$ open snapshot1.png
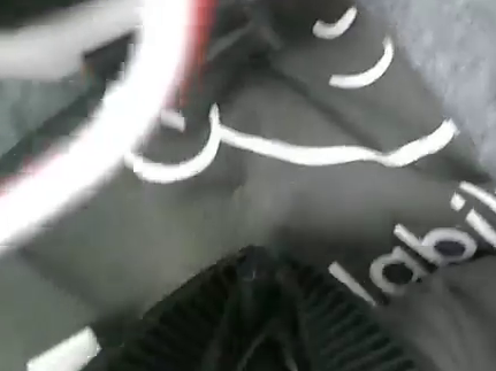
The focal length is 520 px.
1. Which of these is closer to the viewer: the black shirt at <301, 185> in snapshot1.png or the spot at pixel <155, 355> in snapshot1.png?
Closer: the spot at pixel <155, 355> in snapshot1.png
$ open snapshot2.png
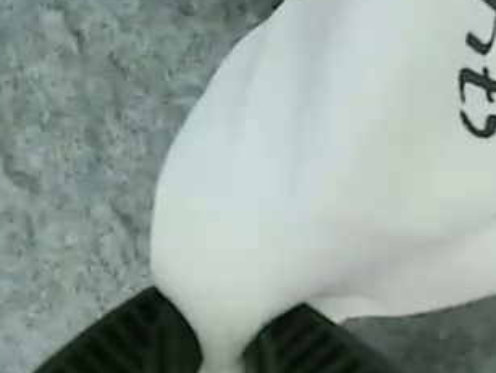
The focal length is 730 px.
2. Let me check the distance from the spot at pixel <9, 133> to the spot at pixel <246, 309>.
I'd say 0.12 m.
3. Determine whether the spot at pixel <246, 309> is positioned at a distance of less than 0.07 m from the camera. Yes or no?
No.
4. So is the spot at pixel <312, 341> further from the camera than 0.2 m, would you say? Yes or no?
No.
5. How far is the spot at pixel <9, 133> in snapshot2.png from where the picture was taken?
Its depth is about 0.21 m.
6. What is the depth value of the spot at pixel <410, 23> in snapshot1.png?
Its depth is about 0.14 m.
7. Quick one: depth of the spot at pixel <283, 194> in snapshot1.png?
0.13 m, roughly.
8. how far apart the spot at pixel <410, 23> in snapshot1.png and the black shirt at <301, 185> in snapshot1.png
They're about 0.05 m apart.
